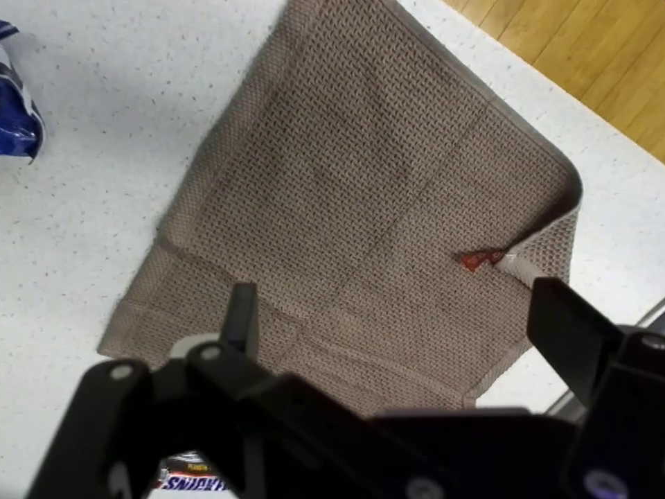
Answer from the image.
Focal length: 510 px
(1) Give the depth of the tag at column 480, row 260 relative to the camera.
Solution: 0.418 m
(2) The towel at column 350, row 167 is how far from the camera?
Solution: 0.367 m
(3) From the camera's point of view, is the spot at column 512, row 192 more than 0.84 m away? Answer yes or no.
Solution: no
